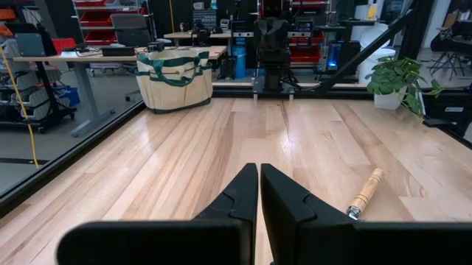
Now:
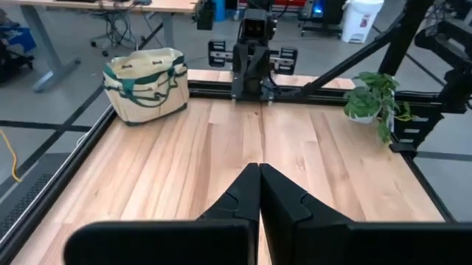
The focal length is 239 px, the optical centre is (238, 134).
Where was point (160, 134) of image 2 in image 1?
[184, 118]
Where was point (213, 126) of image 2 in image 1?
[235, 113]
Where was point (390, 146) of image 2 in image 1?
[424, 122]
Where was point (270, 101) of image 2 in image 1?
[291, 94]
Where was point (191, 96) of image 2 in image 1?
[214, 95]
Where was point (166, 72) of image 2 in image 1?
[192, 61]
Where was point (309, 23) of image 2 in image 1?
[325, 76]
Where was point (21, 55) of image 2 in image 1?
[66, 107]
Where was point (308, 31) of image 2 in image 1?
hidden
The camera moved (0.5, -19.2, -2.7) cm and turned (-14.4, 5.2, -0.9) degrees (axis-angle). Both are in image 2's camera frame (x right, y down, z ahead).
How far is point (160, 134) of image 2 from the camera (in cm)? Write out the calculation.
Match in image 1: (184, 118)
Lens distortion: small
Without the rotation = (184, 118) rotated by (14.4, -5.2, 0.9) degrees = (158, 53)
Disparity in y = 53 - 134 = -81 px
Pixels from centre = 53 - 134 = -81 px
Depth = (focal length × move down - pixels from centre × move ahead) / disparity = (239 × (-19.2) - (-81) × (-2.7)) / (-81) = (-4588.8 - 218.7) / (-81) = -4807.5 / (-81) = 59.4 cm
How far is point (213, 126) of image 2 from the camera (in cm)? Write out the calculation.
Match in image 1: (235, 113)
Lens distortion: small
Without the rotation = (235, 113) rotated by (14.4, -5.2, 0.9) degrees = (213, 49)
Disparity in y = 49 - 126 = -77 px
Pixels from centre = 49 - 134 = -85 px
Depth = (focal length × move down - pixels from centre × move ahead) / disparity = (239 × (-19.2) - (-85) × (-2.7)) / (-77) = (-4588.8 - 229.5) / (-77) = -4818.3 / (-77) = 62.6 cm
